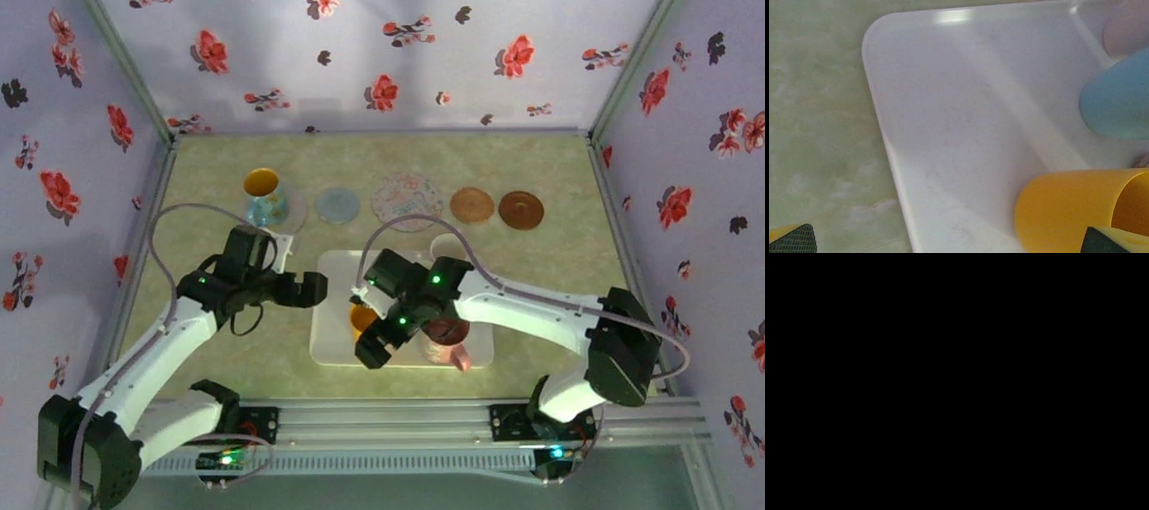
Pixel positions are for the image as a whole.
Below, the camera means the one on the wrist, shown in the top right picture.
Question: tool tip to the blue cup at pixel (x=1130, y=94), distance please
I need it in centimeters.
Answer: 20.5 cm

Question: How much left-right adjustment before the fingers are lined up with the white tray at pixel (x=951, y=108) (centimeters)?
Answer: 0.2 cm right

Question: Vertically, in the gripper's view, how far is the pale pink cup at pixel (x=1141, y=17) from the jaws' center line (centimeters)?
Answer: 4.5 cm up

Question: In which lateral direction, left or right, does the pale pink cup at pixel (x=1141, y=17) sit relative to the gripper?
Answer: right

